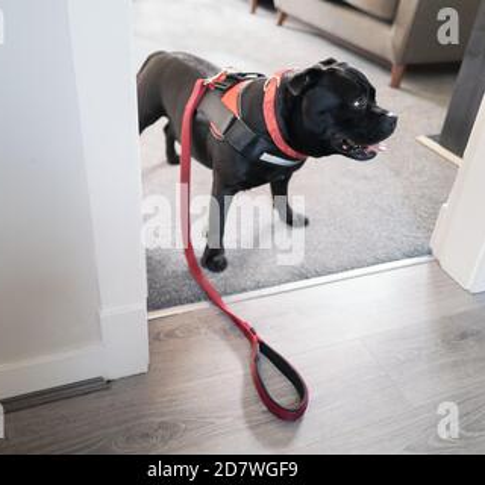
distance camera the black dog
1.6 m
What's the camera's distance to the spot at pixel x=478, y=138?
1.8 m
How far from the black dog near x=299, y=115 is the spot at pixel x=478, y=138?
0.5 m
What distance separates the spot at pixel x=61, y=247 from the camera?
1.4 m
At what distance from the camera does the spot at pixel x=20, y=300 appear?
1.4 m
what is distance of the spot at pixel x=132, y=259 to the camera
1.4 m
